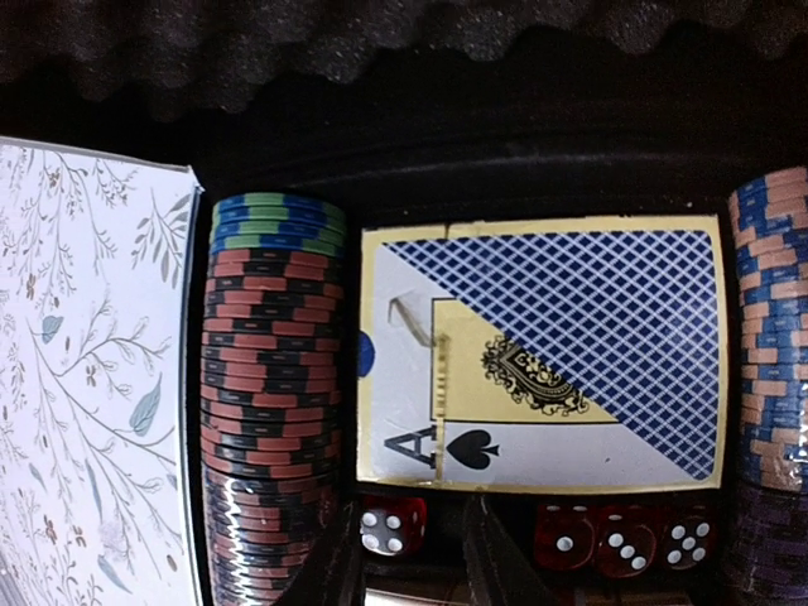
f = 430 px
Poking the red die at pixel <394, 523> so it drifts toward the ace-faced card deck at pixel <546, 356>: left or right side, as the camera sees it?
left
If a cloth is pulled across the picture starting from the left edge, which gets covered first: the red die at pixel <394, 523> or the ace-faced card deck at pixel <546, 356>?
the red die
Taking the top-left corner as the origin, which would have the minimum y pixel coordinate, the ace-faced card deck at pixel <546, 356> or the red die at pixel <394, 523>?
the ace-faced card deck
Reading the image from its top edge downward, does the red die at pixel <394, 523> come before the ace-faced card deck at pixel <546, 356>?
no
